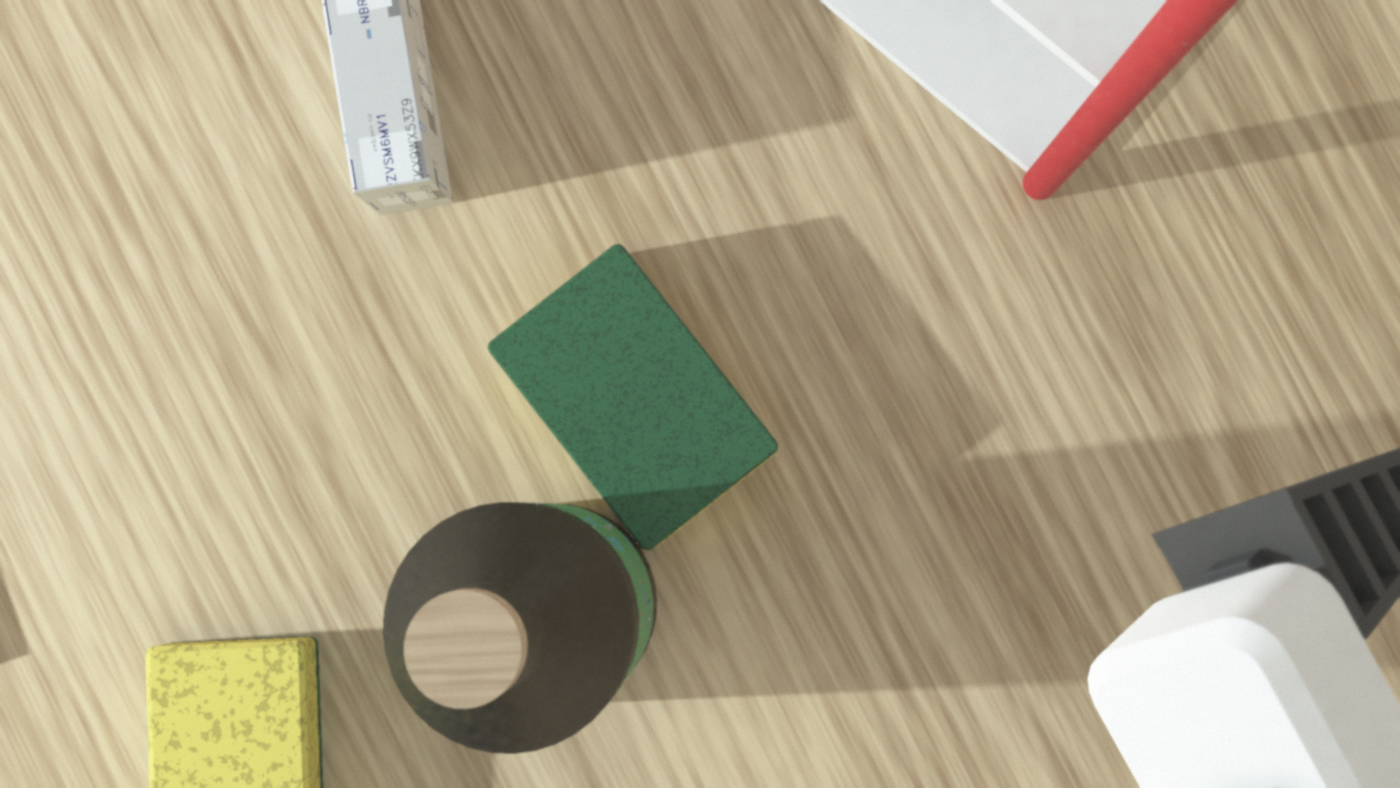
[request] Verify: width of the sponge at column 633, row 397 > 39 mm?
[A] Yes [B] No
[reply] A
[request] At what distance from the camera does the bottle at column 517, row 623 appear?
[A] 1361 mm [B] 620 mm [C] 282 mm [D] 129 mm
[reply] B
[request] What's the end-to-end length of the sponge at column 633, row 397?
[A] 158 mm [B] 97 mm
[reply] B
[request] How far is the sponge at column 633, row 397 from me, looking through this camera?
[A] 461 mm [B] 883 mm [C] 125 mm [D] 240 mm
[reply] B
